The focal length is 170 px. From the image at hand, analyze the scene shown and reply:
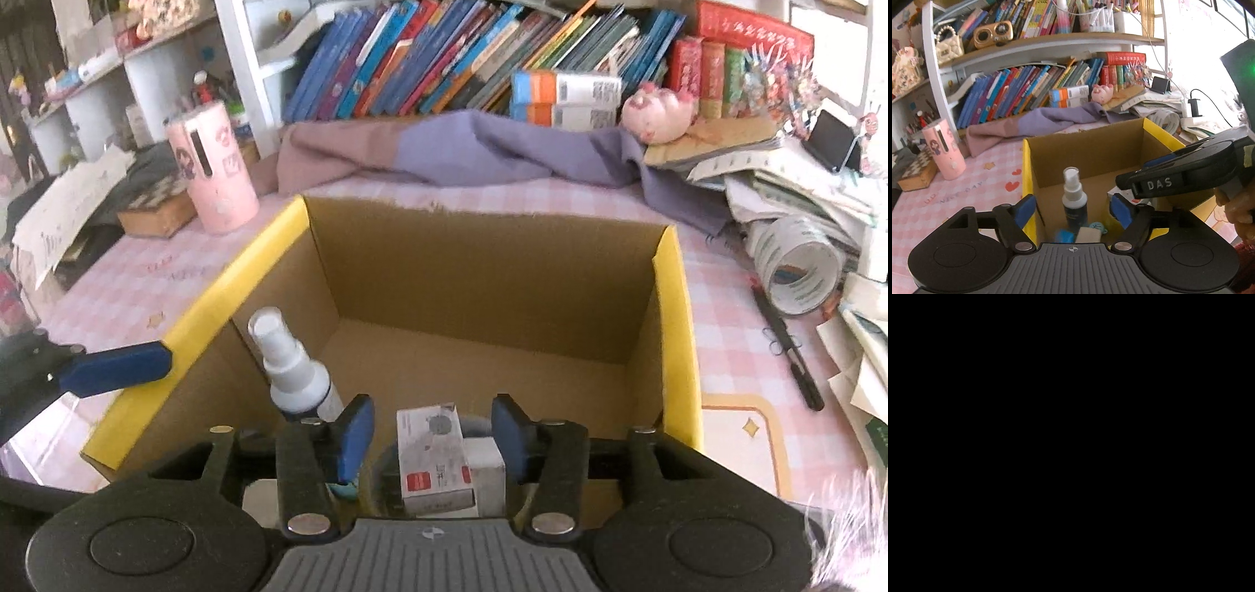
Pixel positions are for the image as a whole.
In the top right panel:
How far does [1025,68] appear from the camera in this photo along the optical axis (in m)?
0.572

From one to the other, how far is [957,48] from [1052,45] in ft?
1.218

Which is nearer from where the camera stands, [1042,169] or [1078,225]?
[1078,225]

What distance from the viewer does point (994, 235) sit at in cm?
24.6

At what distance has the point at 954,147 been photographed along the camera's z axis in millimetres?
385

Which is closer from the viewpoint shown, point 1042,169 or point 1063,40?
point 1042,169

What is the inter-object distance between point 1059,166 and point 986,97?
480mm

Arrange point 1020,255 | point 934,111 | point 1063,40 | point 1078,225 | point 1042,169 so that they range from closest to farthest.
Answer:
point 1020,255 < point 1078,225 < point 1042,169 < point 1063,40 < point 934,111

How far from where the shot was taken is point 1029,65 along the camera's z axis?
57.8 centimetres

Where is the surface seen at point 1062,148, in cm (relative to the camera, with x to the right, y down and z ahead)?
(-2.2, -1.3, 31.0)

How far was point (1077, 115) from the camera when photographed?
1.983 feet

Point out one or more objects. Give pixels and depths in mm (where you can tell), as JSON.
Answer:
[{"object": "white-capped spray bottle", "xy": [1074, 198], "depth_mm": 209}, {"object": "crumpled blue bag", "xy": [1064, 235]}]

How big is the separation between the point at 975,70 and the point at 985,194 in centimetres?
66.8

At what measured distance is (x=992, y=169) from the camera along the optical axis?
422 millimetres

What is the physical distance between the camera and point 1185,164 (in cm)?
9.2

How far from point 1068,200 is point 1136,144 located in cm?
20.9

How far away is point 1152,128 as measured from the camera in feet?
0.979

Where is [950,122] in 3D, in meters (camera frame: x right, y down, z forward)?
(-0.464, -0.125, 0.501)
